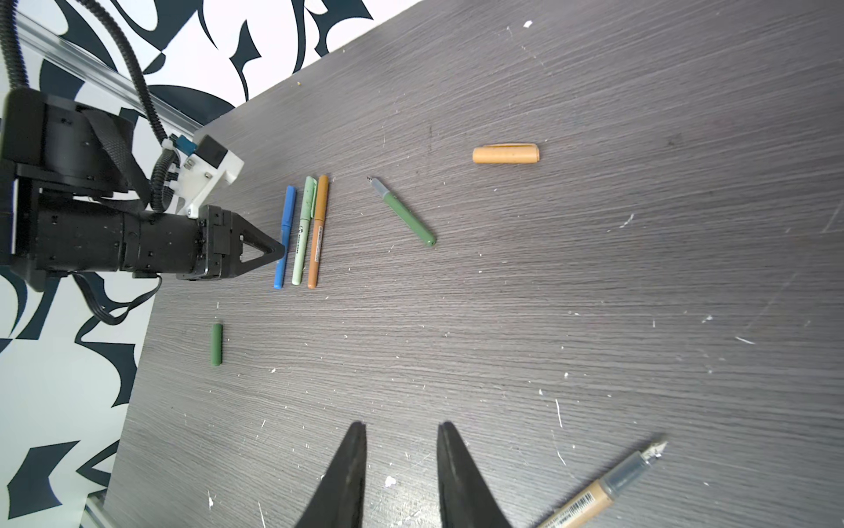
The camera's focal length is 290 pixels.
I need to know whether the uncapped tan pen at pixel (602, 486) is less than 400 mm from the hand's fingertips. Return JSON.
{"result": true}
